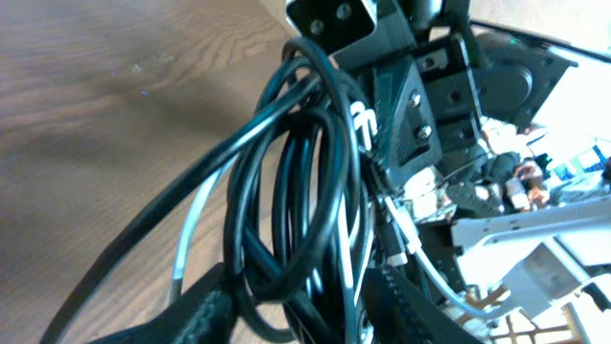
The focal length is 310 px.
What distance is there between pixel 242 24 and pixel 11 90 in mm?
497

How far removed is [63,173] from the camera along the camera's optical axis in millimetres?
286

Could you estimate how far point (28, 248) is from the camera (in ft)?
0.790

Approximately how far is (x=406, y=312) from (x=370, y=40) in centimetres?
16.3

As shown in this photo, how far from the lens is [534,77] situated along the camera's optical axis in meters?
0.221

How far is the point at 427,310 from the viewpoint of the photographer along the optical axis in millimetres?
65

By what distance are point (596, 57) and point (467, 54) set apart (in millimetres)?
113

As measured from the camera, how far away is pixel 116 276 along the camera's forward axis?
0.271 m

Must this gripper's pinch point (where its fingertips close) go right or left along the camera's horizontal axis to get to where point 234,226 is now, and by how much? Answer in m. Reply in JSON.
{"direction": "left", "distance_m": 0.018}

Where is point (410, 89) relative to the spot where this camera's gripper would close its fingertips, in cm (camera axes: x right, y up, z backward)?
(5.7, 7.9, -7.4)

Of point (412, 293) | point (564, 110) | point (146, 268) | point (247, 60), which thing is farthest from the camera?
point (247, 60)

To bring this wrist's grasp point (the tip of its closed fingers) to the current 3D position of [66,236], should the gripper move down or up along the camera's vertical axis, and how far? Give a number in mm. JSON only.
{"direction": "down", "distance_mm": 21}

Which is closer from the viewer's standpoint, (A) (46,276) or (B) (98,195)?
(A) (46,276)

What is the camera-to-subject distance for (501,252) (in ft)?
1.079

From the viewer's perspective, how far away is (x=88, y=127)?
32.7 cm

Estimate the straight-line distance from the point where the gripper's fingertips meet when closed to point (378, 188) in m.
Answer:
0.065

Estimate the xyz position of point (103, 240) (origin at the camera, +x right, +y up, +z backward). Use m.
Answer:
(-0.186, -0.062, -0.279)

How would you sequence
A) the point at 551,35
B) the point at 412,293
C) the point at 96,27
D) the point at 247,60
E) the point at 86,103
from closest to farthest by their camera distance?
the point at 412,293, the point at 86,103, the point at 96,27, the point at 247,60, the point at 551,35

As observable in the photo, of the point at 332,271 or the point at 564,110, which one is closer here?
the point at 332,271

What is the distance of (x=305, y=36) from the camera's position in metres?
0.180

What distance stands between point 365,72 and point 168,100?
326 millimetres

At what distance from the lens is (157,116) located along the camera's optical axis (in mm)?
396

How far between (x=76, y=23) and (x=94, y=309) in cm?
35.3

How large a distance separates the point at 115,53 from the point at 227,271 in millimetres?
442

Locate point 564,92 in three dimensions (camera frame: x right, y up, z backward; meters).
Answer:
(0.187, 0.058, -0.223)

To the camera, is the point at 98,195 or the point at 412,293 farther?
the point at 98,195

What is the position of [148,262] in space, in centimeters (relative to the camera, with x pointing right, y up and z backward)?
(-15.3, -8.6, -29.5)
